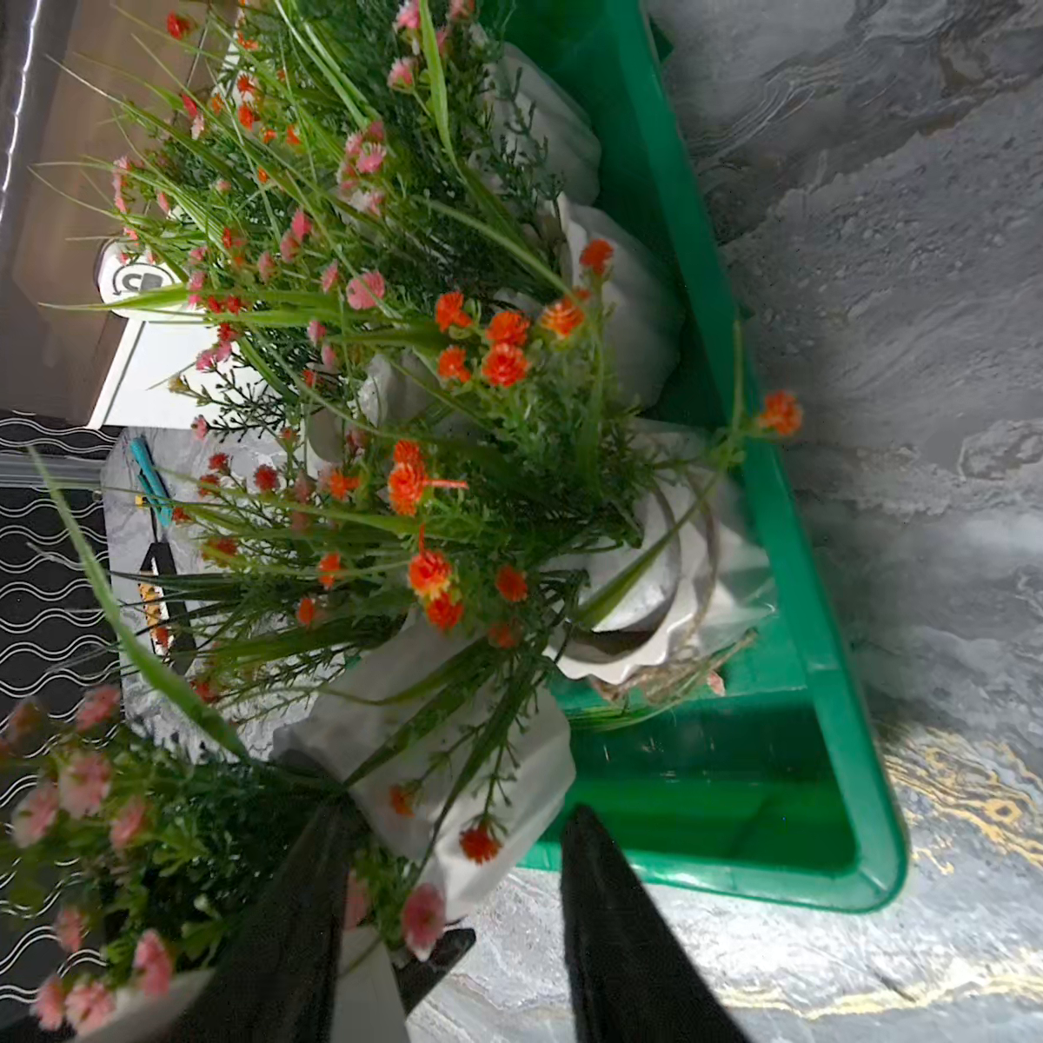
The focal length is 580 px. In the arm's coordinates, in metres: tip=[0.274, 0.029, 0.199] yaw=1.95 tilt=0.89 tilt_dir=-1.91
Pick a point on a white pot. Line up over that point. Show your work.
White pot: pixel (647, 316)
Going straight down, the gripper lands at: (787, 679)
Offset right in the image: about -0.036 m
Offset up in the image: about 0.135 m
Image right, in the arm's axes = (cos(yaw), sin(yaw)) = (cos(1.95), sin(1.95)) = (-0.370, 0.929)
Image up, in the arm's axes = (-sin(yaw), cos(yaw)) = (-0.929, -0.370)
Move = offset right * image right + offset up * image up = -0.036 * (-0.370, 0.929) + 0.135 * (-0.929, -0.370) = (-0.112, -0.083) m
Target = tip + move = (0.274, 0.029) + (-0.112, -0.083) = (0.162, -0.054) m
Distance to move = sqrt((-0.112)^2 + (-0.083)^2) = 0.139 m
Lined up before moving (within 0.02 m)? 0.139 >= 0.02, so no
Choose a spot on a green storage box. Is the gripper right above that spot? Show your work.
Green storage box: pixel (739, 794)
Going straight down, the gripper lands at: (787, 679)
Offset right in the image: about -0.016 m
Offset up in the image: about -0.043 m
Image right, in the arm's axes = (cos(yaw), sin(yaw)) = (cos(1.95), sin(1.95)) = (-0.370, 0.929)
Image up, in the arm's axes = (-sin(yaw), cos(yaw)) = (-0.929, -0.370)
Move = offset right * image right + offset up * image up = -0.016 * (-0.370, 0.929) + (-0.043) * (-0.929, -0.370) = (0.046, 0.001) m
Target = tip + move = (0.274, 0.029) + (0.046, 0.001) = (0.320, 0.030) m
Distance to move = sqrt(0.046^2 + 0.001^2) = 0.046 m
Lined up (within 0.02 m)? 0.046 >= 0.02, so no
